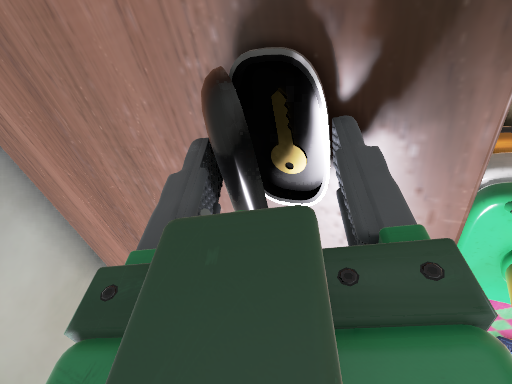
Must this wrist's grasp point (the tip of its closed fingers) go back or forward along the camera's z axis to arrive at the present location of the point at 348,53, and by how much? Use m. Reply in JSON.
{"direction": "back", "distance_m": 0.028}

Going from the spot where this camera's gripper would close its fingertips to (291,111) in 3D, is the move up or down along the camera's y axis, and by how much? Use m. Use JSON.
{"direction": "up", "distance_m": 0.020}

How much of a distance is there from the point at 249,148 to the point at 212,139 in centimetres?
1.7

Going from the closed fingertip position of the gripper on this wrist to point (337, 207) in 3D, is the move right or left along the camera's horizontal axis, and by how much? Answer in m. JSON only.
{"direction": "right", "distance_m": 0.045}

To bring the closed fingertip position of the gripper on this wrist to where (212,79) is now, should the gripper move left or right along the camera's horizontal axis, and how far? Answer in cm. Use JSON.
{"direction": "left", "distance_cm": 2.7}

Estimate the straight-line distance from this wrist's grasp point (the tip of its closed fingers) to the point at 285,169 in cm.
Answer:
2.5

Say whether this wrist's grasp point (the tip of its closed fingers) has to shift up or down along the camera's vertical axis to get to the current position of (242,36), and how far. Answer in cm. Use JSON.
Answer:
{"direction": "up", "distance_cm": 5.3}

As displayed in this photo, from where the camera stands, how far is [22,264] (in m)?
0.381

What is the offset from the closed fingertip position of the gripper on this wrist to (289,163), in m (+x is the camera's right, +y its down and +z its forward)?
(0.011, 0.005, 0.019)

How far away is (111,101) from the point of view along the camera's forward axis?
0.209m

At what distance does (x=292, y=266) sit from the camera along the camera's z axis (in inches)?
1.81

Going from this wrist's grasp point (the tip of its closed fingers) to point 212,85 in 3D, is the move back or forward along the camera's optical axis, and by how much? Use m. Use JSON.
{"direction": "back", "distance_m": 0.043}

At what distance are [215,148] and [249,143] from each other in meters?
0.017

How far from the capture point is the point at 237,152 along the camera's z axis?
0.114 metres

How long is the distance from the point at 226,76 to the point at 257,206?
0.056 metres

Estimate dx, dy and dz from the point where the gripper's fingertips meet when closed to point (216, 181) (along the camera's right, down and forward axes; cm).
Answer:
(-3.0, 1.7, -0.2)

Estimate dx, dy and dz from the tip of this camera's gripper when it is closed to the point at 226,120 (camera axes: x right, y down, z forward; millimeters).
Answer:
(-20, -4, -47)

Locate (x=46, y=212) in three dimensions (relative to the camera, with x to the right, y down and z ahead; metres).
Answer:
(-0.289, 0.028, 0.401)

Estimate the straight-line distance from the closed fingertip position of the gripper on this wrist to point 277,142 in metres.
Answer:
0.014

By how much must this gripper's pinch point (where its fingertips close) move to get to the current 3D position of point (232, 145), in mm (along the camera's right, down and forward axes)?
(-18, 4, -43)
